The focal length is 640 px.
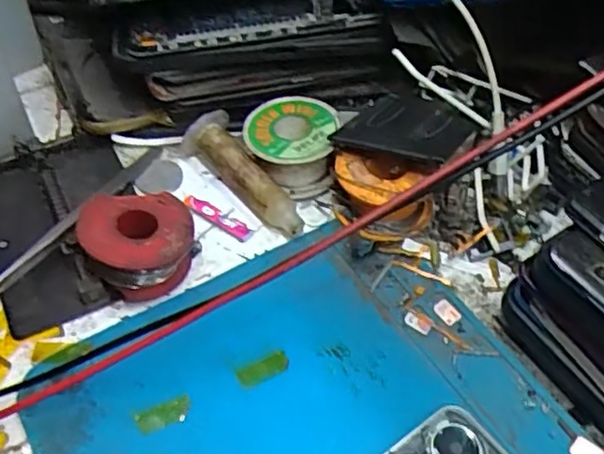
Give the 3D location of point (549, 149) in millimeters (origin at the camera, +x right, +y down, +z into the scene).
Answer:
(141, -44, 365)

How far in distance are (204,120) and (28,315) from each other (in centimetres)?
14.5

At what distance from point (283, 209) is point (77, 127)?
134 mm

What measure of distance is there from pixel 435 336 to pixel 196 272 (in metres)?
0.12

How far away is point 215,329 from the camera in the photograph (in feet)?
0.99

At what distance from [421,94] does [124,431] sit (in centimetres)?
26.4

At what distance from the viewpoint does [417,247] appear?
334 mm

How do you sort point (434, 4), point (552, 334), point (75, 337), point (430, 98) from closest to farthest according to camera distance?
1. point (552, 334)
2. point (75, 337)
3. point (434, 4)
4. point (430, 98)

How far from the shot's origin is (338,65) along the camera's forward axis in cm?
39.0

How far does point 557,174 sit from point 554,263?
0.13 m

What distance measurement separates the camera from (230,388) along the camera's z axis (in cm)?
28.6

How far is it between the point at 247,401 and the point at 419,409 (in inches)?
2.96

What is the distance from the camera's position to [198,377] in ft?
0.94

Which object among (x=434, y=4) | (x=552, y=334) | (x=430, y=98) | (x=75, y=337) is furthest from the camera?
(x=430, y=98)

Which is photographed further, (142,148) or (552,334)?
(142,148)

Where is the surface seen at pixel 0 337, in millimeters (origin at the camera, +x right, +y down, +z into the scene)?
(-141, 51, 299)

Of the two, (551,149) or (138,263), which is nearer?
(138,263)

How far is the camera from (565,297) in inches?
10.02

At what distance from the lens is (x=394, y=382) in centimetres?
28.8

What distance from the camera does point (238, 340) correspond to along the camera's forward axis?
11.80 inches

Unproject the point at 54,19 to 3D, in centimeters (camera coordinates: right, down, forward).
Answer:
(-16.9, -14.2, 43.8)

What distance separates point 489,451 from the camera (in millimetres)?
260

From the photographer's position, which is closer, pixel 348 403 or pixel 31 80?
pixel 348 403
